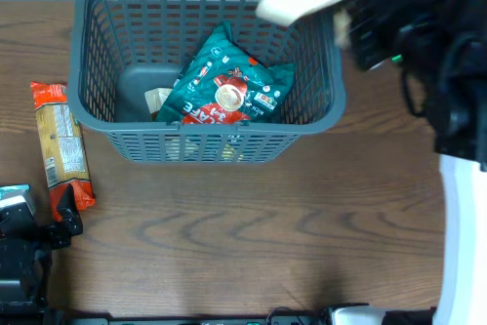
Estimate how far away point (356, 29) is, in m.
0.47
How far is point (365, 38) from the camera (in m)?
0.48
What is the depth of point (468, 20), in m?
0.37
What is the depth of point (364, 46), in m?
0.49
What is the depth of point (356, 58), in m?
0.50
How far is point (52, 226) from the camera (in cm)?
70.0
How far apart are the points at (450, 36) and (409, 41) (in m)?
0.04
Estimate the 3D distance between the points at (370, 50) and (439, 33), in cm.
8.4
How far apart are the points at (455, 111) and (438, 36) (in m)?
0.10
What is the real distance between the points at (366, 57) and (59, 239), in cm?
52.6
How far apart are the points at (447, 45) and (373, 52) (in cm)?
9.8
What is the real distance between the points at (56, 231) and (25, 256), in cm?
11.4
